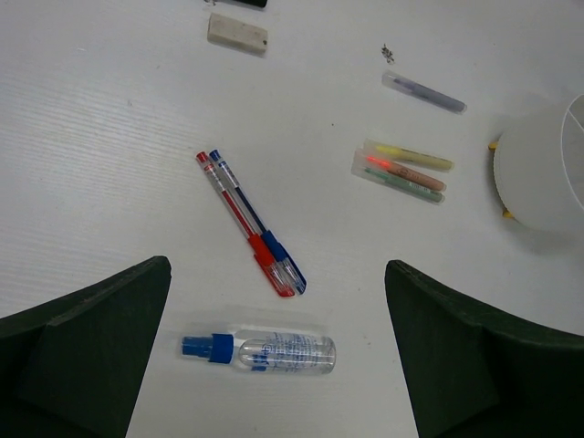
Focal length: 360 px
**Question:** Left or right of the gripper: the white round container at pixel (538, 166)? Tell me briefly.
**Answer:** The white round container at pixel (538, 166)? right.

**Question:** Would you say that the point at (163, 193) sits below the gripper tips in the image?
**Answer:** No.

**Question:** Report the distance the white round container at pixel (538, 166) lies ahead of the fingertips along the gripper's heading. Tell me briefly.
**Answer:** About 8.0 inches, forward only.

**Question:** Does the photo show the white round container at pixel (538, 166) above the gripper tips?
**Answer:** Yes.

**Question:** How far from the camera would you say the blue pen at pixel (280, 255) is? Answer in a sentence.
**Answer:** I'd estimate 12.5 inches.

